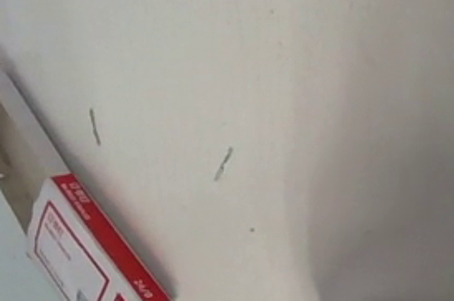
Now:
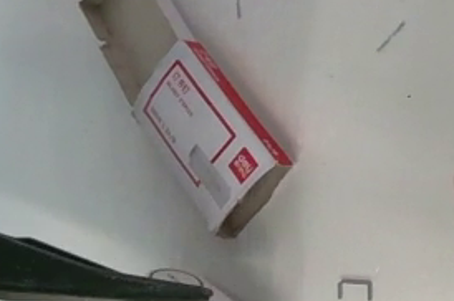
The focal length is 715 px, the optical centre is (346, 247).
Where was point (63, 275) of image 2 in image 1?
moved
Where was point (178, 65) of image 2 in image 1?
[50, 205]
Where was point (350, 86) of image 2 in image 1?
[201, 218]
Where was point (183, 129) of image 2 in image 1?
[66, 273]
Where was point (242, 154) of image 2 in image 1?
[118, 300]
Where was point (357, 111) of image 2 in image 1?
[211, 245]
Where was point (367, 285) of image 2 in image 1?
out of view
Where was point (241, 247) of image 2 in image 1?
out of view
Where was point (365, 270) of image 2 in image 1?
out of view
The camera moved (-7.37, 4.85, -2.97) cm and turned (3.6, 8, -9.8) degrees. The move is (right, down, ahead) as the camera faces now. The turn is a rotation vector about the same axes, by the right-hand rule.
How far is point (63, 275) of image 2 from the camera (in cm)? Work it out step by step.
Same point in image 1: it moved, so can't triangulate
Depth ≈ 21.2 cm
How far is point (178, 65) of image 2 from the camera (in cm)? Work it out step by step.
Same point in image 1: (50, 205)
Lens distortion: small
Without the rotation = (50, 205) rotated by (-3.6, -8, 9.8) degrees = (-64, 186)
Parallax in x = -64 - 178 = -242 px
Pixels from centre = -64 - 346 = -410 px
Depth = (focal length × move right - pixels from centre × move ahead) / parallax = (715 × (-7.37) - (-410) × (-2.97)) / (-242) = (-5269.55 - 1217.7) / (-242) = -6487.25 / (-242) = 26.8 cm
